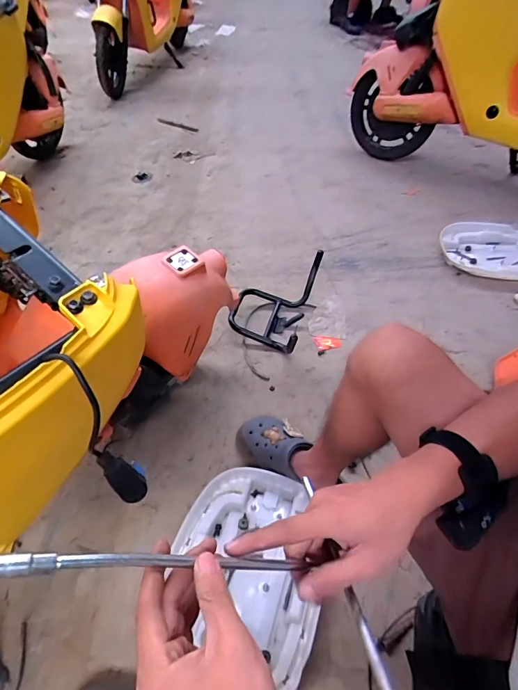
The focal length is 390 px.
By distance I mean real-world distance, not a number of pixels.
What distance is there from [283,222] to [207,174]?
1.721 ft

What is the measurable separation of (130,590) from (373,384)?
21.72 inches

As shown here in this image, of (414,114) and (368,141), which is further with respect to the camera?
(368,141)

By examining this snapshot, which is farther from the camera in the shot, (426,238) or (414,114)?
(414,114)

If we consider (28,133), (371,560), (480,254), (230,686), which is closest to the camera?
(230,686)

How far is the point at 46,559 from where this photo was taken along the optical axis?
240 millimetres

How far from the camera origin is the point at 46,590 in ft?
2.238

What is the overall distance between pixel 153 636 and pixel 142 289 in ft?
1.557

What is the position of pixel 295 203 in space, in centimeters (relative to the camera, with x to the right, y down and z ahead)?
(14.5, -56.3, 156.1)

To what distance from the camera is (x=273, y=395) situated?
0.967 meters

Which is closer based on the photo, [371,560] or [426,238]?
[371,560]

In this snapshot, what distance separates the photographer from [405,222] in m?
1.527

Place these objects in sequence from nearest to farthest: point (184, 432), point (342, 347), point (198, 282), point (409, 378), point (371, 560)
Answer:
1. point (371, 560)
2. point (409, 378)
3. point (198, 282)
4. point (184, 432)
5. point (342, 347)

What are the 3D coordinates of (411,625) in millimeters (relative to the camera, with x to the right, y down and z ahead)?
(252, 466, 651)

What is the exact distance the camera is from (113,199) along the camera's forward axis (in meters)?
1.593

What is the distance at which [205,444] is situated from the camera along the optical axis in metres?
0.876

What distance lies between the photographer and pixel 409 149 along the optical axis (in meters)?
1.811

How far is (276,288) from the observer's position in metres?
1.210

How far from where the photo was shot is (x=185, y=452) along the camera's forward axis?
0.861 m

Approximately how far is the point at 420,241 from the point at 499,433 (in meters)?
1.201

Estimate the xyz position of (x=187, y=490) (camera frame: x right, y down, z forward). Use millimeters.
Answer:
(-150, 306, 823)

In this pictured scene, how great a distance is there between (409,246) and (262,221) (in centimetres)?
53.6

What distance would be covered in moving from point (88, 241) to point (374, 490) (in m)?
1.395
